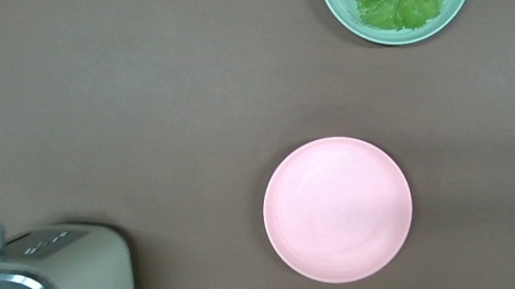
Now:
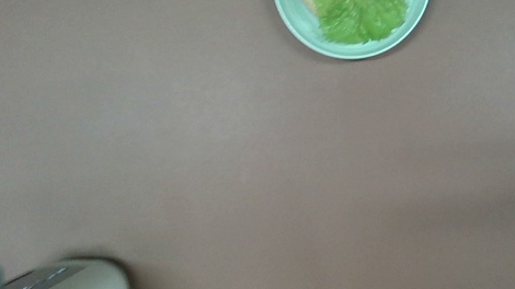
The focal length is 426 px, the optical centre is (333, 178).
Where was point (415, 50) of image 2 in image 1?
[446, 43]
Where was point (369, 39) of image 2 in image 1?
[403, 27]
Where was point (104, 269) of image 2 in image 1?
[107, 236]
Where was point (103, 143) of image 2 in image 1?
[115, 104]
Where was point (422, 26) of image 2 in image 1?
[455, 20]
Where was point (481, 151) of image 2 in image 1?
[497, 148]
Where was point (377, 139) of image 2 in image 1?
[400, 127]
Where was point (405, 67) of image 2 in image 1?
[435, 58]
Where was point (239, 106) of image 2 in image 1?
[265, 80]
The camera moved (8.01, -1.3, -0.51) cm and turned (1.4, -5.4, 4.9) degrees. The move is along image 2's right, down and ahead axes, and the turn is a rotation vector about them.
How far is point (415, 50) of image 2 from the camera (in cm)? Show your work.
Match in image 1: (446, 43)
Lens distortion: small
With the camera's turn undone = (446, 43) rotated by (-1.4, 5.4, -4.9) degrees = (477, 40)
Disparity in x = 477 - 415 = 62 px
Pixels from centre = 477 - 333 = 144 px
Depth = (focal length × move right - pixels from centre × move ahead) / disparity = (426 × 8.01 - 144 × (-0.51)) / 62 = (3412.26 - (-73.44)) / 62 = 3485.7 / 62 = 56.2 cm
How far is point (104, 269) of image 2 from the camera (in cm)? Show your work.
Match in image 1: (107, 236)
Lens distortion: small
With the camera's turn undone = (107, 236) rotated by (-1.4, 5.4, -4.9) degrees = (161, 261)
Disparity in x = 161 - 104 = 57 px
Pixels from centre = 161 - 333 = -172 px
Depth = (focal length × move right - pixels from centre × move ahead) / disparity = (426 × 8.01 - (-172) × (-0.51)) / 57 = (3412.26 - 87.72) / 57 = 3324.54 / 57 = 58.3 cm
